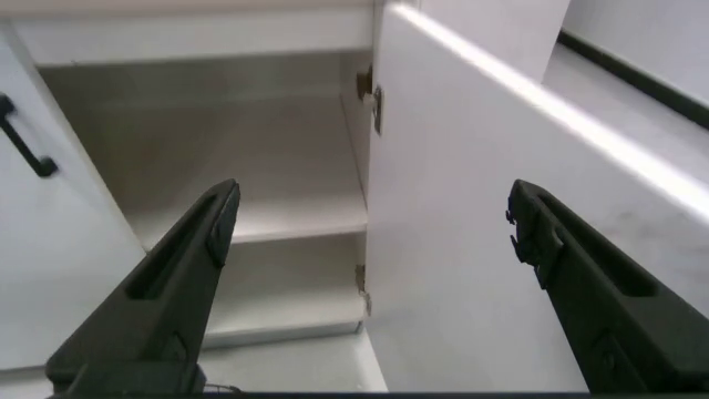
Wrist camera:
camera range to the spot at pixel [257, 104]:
86 centimetres
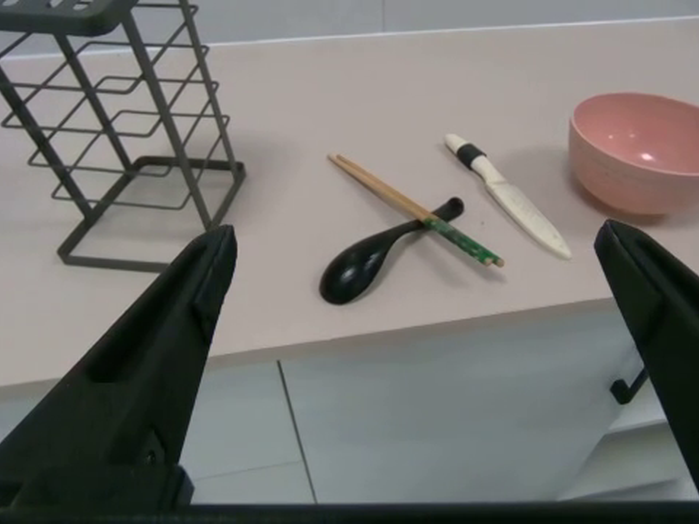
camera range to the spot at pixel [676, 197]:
37 centimetres
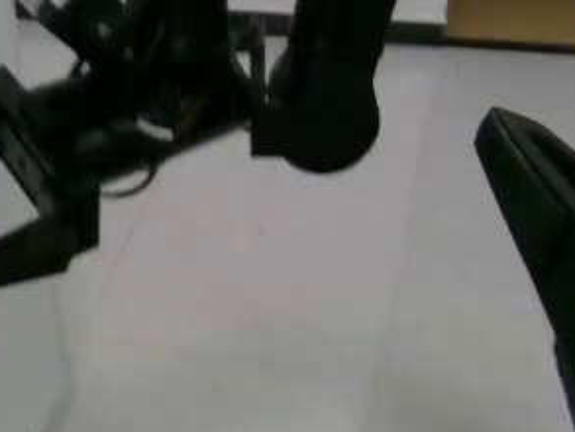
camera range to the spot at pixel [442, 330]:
110 centimetres
